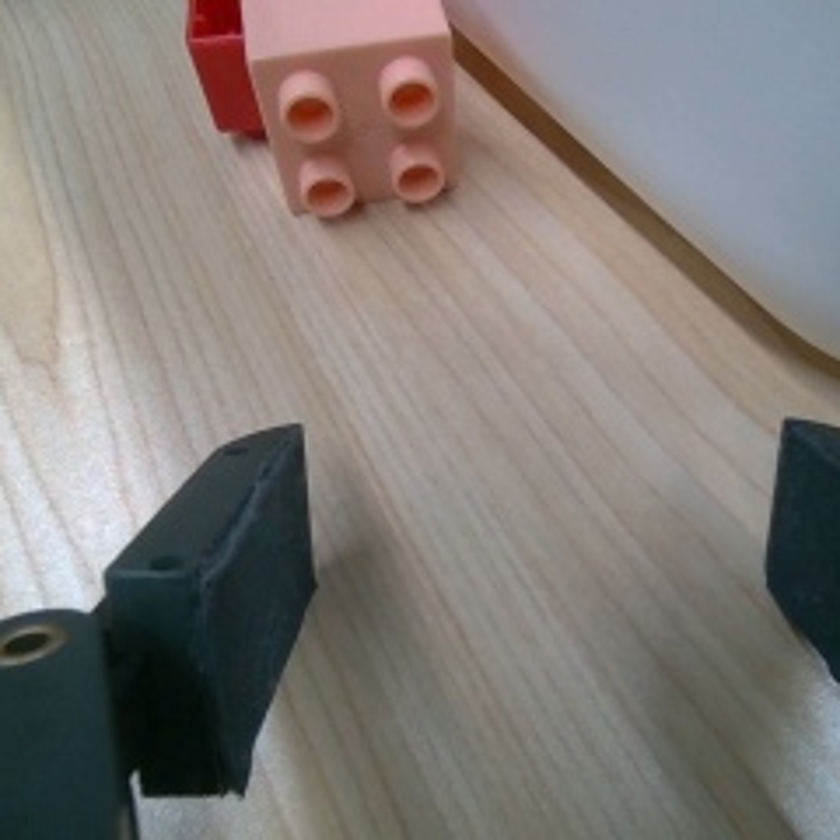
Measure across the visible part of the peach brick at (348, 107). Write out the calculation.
Physical size ≈ 3.1 cm
Opposite edges: (260, 111), (453, 104)
Size in the image = √((453 − 260)² + (111 − 104)²) = 193 px
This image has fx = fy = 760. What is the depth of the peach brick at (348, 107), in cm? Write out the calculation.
Distance = focal length × physical size ÷ size in the image = 760 × 3.1 ÷ 193 = 12.2 cm
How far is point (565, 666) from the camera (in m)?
0.10
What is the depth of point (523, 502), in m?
0.11
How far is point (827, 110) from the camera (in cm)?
9.0
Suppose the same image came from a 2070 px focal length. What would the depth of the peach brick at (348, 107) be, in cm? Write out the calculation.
Distance = focal length × physical size ÷ size in the image = 2070 × 3.1 ÷ 193 = 33.2 cm
